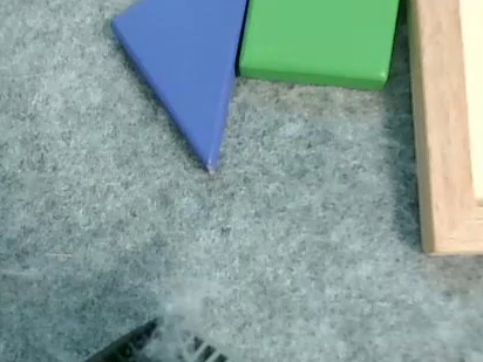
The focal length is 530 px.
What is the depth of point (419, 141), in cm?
12.4
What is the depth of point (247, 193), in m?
0.135
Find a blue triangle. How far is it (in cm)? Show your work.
Position in the image: (179, 34)
Endpoints: (129, 54), (235, 71)
Size in the image = sqrt((235 - 129)^2 + (71 - 54)^2) = 107 px
Actual size ≈ 2.8 cm
Distance = focal length * actual size / size in the image = 530 * 2.8 / 107 = 13.9 cm
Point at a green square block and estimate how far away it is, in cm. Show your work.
Position in the image: (320, 26)
Endpoints: (247, 16), (394, 31)
Size in the image = sqrt((394 - 247)^2 + (31 - 16)^2) = 148 px
Actual size ≈ 3.5 cm
Distance = focal length * actual size / size in the image = 530 * 3.5 / 148 = 12.5 cm
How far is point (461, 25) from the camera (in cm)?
12.1
